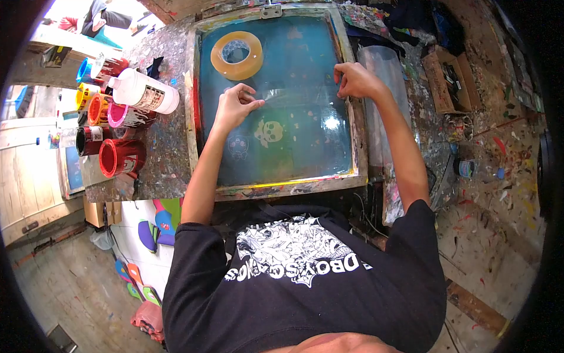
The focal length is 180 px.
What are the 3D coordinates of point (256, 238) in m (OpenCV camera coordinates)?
(-0.053, 0.131, 0.369)

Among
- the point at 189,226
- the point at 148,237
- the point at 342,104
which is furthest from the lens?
the point at 148,237

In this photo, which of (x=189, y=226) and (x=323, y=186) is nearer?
(x=189, y=226)

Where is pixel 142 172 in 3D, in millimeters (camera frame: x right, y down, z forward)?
(-461, -13, 472)

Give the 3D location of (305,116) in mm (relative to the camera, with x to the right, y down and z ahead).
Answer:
(60, -152, 443)

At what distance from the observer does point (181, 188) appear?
0.482 m

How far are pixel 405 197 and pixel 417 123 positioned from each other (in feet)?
0.936

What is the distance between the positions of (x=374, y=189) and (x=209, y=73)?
726 millimetres

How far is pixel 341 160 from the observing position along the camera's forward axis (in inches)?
18.14

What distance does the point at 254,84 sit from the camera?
431 mm

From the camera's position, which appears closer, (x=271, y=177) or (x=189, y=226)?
(x=189, y=226)

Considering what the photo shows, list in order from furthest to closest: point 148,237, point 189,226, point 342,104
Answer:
point 148,237 > point 342,104 > point 189,226

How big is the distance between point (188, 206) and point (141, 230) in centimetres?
127.6

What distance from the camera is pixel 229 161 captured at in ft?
1.530

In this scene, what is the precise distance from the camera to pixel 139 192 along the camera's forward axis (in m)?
0.483

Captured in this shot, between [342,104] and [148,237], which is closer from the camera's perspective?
[342,104]

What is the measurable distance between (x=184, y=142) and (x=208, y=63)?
242 mm

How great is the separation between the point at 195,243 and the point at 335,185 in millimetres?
344

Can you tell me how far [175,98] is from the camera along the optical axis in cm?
41.2

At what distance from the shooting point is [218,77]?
0.430 m

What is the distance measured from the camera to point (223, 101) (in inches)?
14.52

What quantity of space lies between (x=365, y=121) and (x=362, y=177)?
0.465 feet

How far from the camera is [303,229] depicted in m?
0.350
